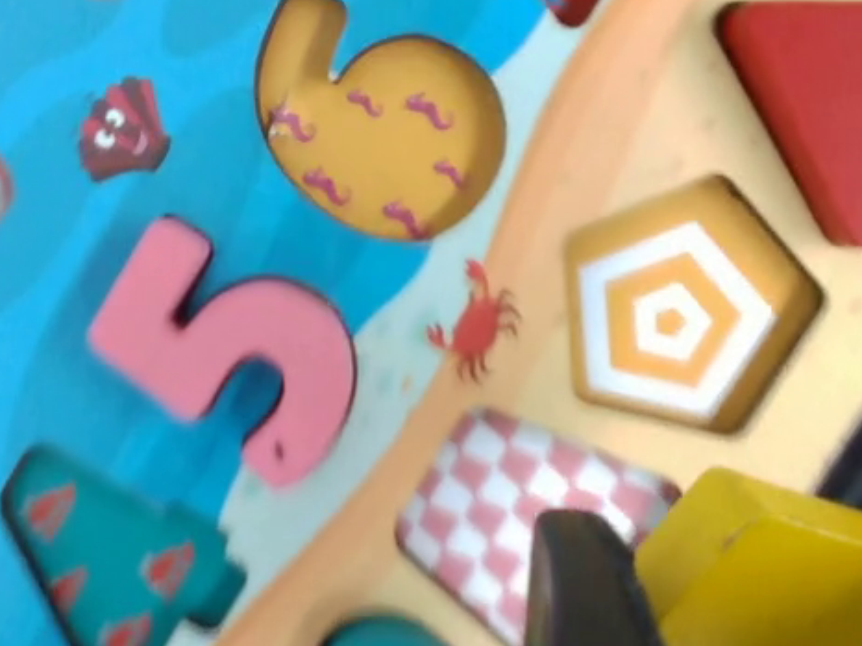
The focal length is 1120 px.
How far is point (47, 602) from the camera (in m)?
0.172
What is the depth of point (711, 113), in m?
0.157
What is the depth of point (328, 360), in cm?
15.8
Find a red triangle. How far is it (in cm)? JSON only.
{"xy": [861, 73], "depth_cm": 15.1}
